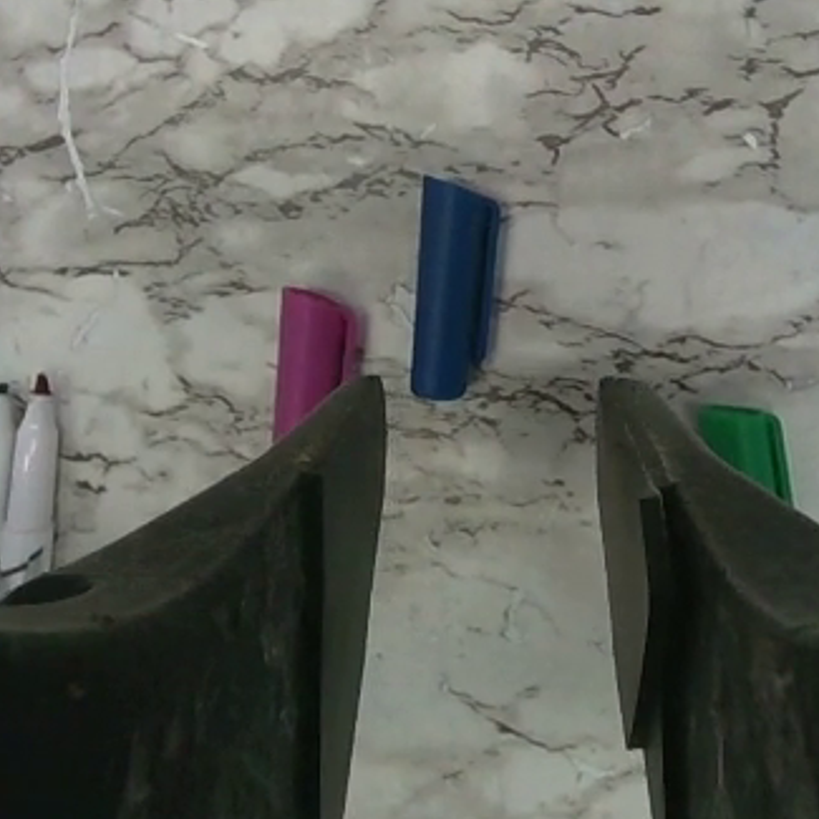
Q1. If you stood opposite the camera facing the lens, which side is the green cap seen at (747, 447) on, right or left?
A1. left

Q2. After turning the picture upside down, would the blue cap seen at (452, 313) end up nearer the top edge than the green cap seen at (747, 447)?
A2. no

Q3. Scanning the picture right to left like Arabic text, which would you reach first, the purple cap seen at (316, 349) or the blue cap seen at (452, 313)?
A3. the blue cap

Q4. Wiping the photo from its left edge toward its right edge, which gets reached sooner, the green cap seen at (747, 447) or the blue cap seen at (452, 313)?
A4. the blue cap

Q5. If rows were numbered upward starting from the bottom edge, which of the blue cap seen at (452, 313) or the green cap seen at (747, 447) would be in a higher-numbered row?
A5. the blue cap

